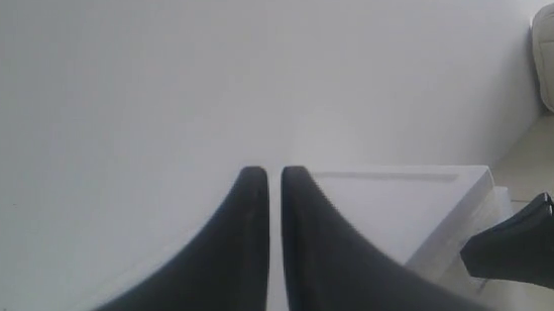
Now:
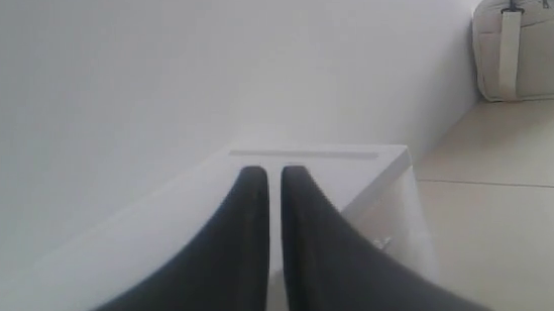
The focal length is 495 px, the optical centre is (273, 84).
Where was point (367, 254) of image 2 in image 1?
on the gripper
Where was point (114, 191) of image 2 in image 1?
[178, 219]
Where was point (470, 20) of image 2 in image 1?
[529, 29]
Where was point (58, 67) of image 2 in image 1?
[121, 94]
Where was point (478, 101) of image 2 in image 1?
[542, 114]
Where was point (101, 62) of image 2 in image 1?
[162, 87]
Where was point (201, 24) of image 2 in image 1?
[258, 45]
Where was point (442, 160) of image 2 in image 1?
[510, 178]
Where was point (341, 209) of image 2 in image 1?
[426, 238]
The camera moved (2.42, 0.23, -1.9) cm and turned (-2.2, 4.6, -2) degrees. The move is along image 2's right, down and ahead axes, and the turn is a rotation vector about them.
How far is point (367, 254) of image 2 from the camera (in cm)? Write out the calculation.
Same point in image 1: it moves with the camera, so can't triangulate
Depth by eye ≈ 7.4 cm
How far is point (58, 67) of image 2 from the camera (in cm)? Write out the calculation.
Same point in image 1: (121, 94)
Lens distortion: small
Without the rotation = (121, 94) rotated by (2.2, -4.6, 2) degrees = (76, 69)
Shift in x = 76 - 58 = 18 px
Pixels from centre = 76 - 273 = -197 px
Depth = (focal length · move right - pixels from centre · move ahead) / shift = (495 · 2.42 - (-197) · (-1.9)) / 18 = (1197.9 - 374.3) / 18 = 823.6 / 18 = 45.8 cm
